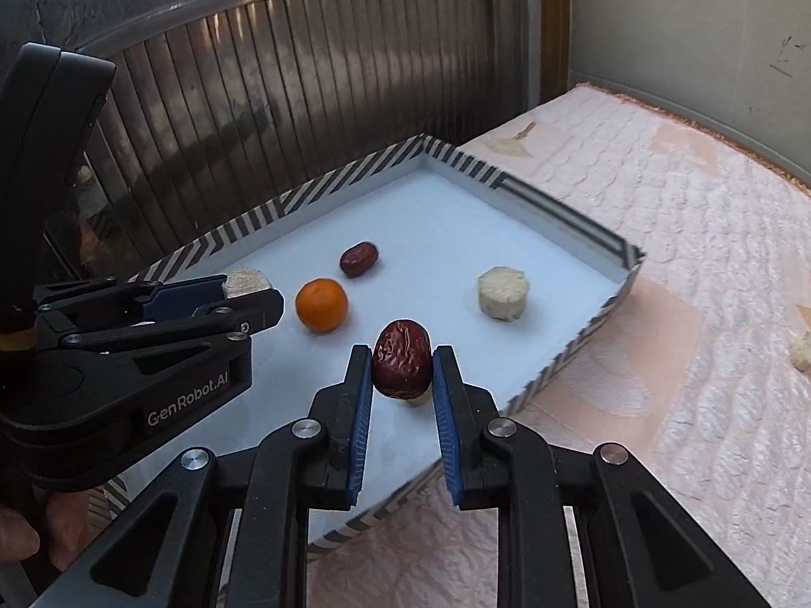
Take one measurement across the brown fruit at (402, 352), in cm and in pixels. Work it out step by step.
True size ≈ 2.7 cm
Opposite edges: (402, 319), (402, 399)
Size in pixels = 399 − 319 = 80 px
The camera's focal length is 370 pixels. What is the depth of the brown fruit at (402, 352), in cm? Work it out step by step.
Depth = focal length × true size ÷ size in pixels = 370 × 2.7 ÷ 80 = 12.5 cm
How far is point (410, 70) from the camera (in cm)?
46.7
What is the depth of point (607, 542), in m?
0.045
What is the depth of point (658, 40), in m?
0.473
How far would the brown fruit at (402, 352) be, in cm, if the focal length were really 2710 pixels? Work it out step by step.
Depth = focal length × true size ÷ size in pixels = 2710 × 2.7 ÷ 80 = 91.5 cm
